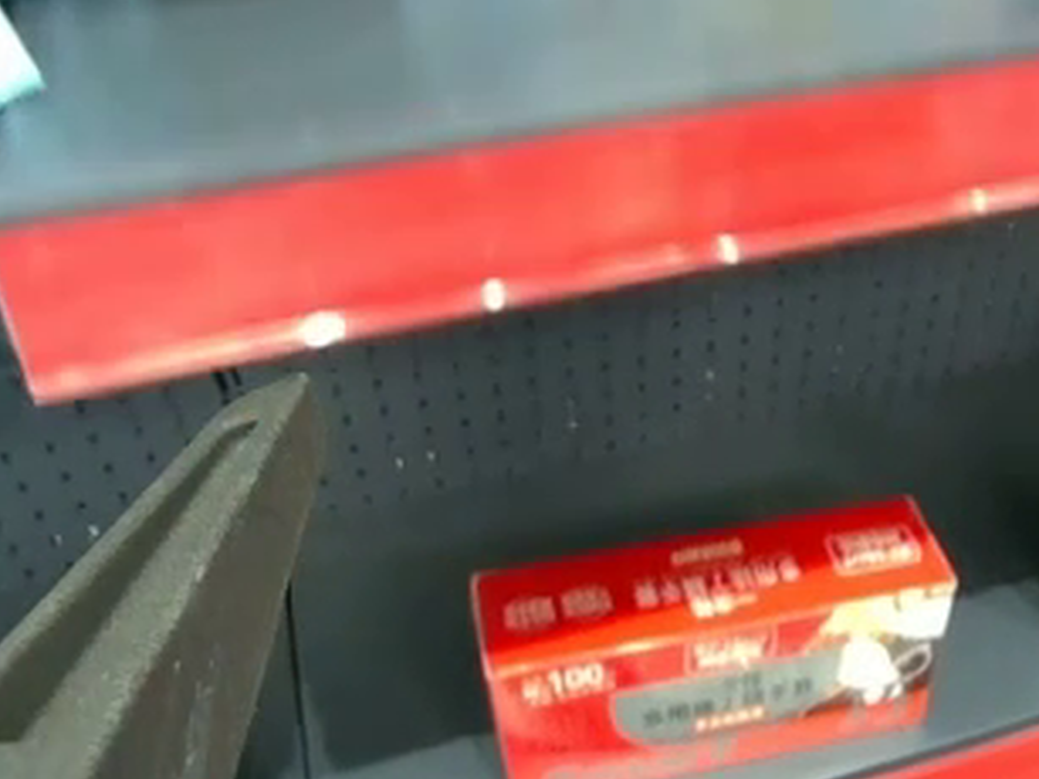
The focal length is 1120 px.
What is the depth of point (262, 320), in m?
0.288
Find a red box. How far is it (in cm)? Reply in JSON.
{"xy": [715, 655], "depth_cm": 55.3}
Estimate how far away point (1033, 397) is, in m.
0.852
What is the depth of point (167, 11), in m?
0.360
